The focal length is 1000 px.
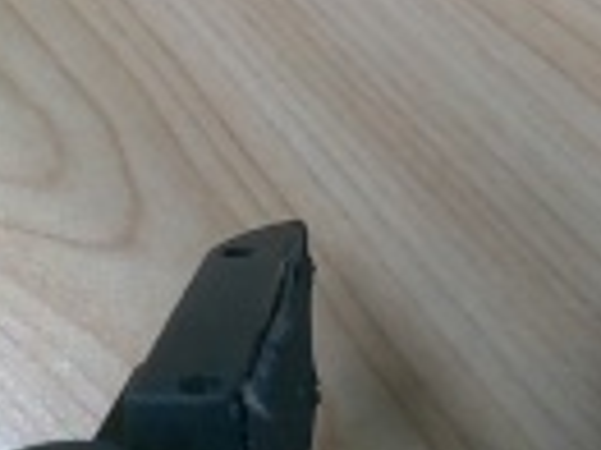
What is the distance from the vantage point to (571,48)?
0.425 feet

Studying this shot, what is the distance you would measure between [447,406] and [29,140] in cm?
6.4

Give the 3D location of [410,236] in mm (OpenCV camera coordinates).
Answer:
(14, 1, 122)

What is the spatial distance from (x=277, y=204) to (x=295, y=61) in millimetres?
21

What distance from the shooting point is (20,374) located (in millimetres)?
122

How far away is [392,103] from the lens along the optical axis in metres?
0.130

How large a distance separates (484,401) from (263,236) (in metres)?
0.036

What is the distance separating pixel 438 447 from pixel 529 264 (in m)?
0.025

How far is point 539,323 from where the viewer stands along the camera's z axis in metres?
0.115

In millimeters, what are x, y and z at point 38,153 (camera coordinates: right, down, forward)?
(-33, -9, 134)

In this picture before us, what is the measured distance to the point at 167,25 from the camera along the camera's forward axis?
13.9cm

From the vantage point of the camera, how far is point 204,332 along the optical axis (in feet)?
0.252

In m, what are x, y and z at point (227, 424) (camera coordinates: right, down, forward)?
(-0.005, 0.013, 0.068)

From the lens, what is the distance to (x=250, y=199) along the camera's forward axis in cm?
12.7

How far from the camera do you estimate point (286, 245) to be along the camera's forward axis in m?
0.091

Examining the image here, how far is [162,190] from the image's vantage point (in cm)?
12.9
